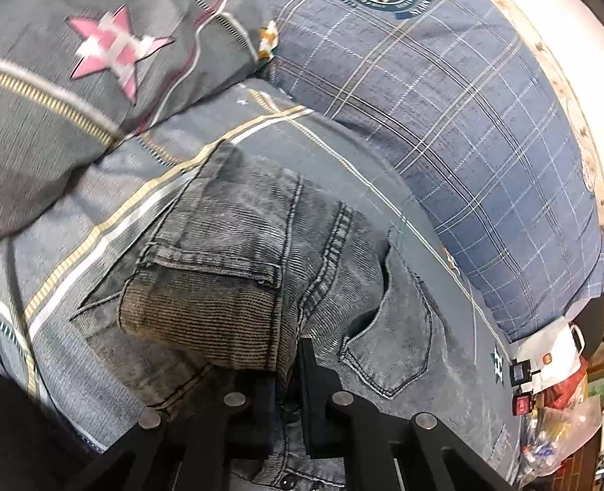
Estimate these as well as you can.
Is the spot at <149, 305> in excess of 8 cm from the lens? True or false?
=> true
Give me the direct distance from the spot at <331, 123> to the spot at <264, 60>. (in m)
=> Close to 0.154 m.
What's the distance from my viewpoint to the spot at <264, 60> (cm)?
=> Approximately 36.3 cm.
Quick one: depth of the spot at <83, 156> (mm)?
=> The spot at <83, 156> sits about 137 mm away.
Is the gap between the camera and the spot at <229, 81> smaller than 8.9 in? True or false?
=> false
